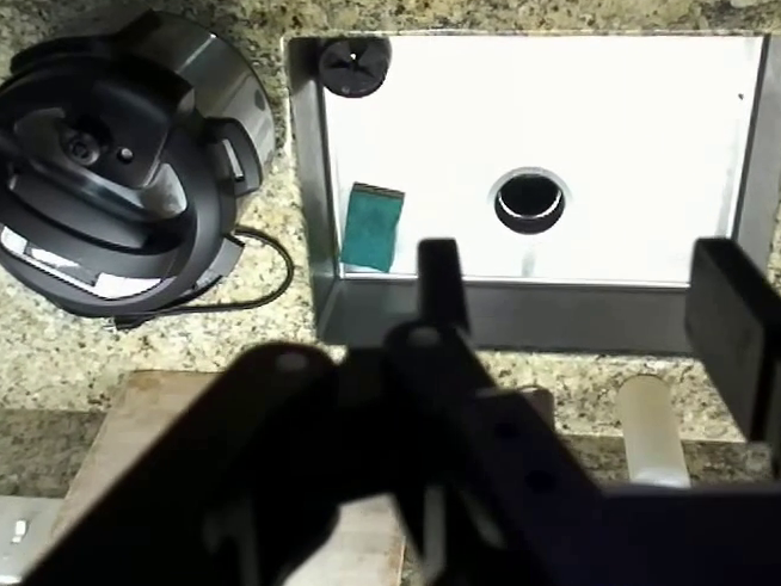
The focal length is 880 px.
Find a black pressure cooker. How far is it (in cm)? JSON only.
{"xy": [117, 141], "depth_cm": 67.8}
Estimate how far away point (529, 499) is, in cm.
8.6
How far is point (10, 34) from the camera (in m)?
0.89
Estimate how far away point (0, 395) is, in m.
1.10
